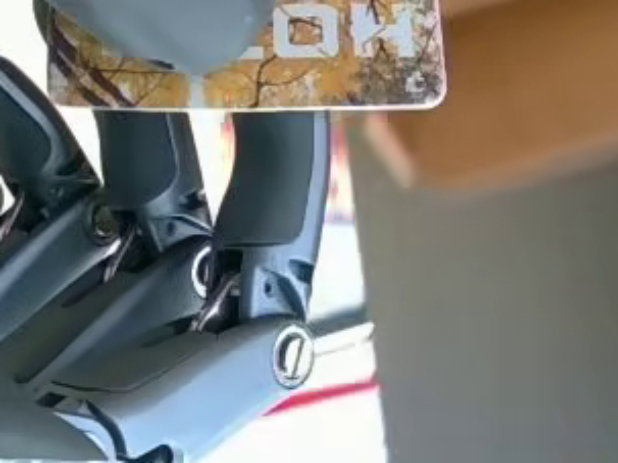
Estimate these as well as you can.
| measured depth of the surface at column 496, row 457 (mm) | 314 |
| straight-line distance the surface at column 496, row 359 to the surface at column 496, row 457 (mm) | 33 |
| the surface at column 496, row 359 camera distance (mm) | 322 |
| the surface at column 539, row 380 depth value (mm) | 314 |
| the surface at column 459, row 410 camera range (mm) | 324 |
